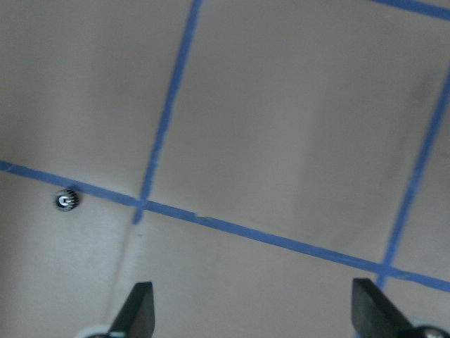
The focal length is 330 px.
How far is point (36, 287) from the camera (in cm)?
33.6
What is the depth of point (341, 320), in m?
0.323
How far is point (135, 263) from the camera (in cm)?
32.8
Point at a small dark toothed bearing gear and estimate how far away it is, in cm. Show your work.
Position in the image: (66, 198)
Edges: (55, 205), (76, 194)
Apparent span = √((76 - 55)² + (205 - 194)²) = 24 px
True span ≈ 2.4 cm
Distance from the camera = focal length · true span / apparent span = 330 · 2.4 / 24 = 33.0 cm
